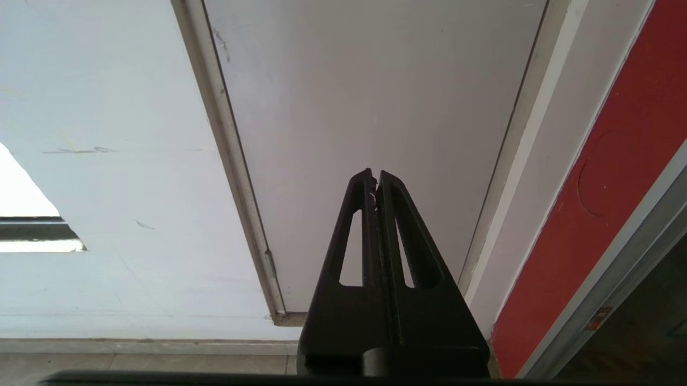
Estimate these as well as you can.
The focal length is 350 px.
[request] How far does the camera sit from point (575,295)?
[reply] 644 millimetres.
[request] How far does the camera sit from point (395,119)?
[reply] 639 millimetres.
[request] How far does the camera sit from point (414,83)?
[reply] 594 millimetres.
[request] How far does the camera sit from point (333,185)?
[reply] 748 millimetres.
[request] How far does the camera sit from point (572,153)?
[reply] 632 millimetres.
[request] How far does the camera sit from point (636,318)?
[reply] 667 millimetres.
